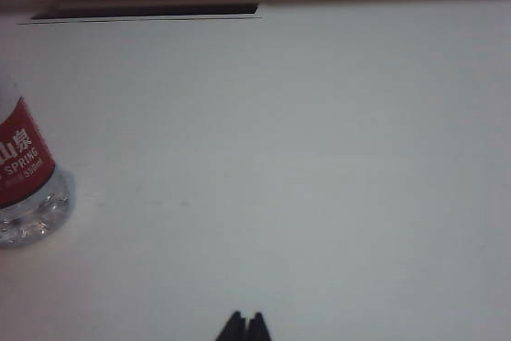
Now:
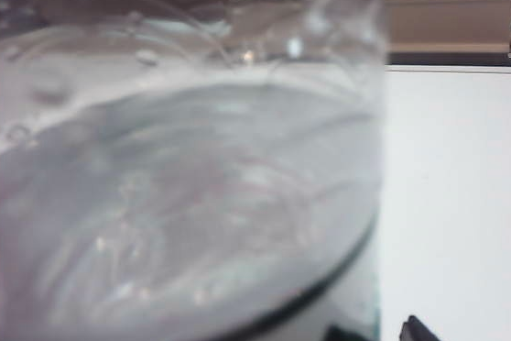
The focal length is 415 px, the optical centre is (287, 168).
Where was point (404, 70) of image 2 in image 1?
[182, 18]
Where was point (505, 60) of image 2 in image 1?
[249, 8]
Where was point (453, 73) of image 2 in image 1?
[213, 20]
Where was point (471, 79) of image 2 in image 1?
[221, 23]
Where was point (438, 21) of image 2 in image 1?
out of view
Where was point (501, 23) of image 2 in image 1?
out of view
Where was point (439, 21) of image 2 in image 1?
out of view
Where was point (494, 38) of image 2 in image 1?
out of view
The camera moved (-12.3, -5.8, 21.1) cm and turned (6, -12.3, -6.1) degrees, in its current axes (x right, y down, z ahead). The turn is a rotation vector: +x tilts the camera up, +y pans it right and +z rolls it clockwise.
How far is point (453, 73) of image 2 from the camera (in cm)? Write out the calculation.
Match in image 1: (213, 20)
Lens distortion: small
Corrected for the turn = (213, 20) rotated by (-6, 12.3, 6.1) degrees = (317, 67)
Disparity in x = 317 − 453 = -136 px
Pixels from centre = 317 − 287 = 30 px
Depth = (focal length × move right − pixels from centre × move ahead) ÷ disparity = (415 × (-12.3) − 30 × 21.1) ÷ (-136) = (-5104.5 − 633) ÷ (-136) = -5737.5 ÷ (-136) = 42.2 cm
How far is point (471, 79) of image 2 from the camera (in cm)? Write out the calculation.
Match in image 1: (221, 23)
Lens distortion: small
Corrected for the turn = (221, 23) rotated by (-6, 12.3, 6.1) degrees = (324, 70)
Disparity in x = 324 − 471 = -147 px
Pixels from centre = 324 − 287 = 37 px
Depth = (focal length × move right − pixels from centre × move ahead) ÷ disparity = (415 × (-12.3) − 37 × 21.1) ÷ (-147) = (-5104.5 − 780.7) ÷ (-147) = -5885.2 ÷ (-147) = 40.0 cm
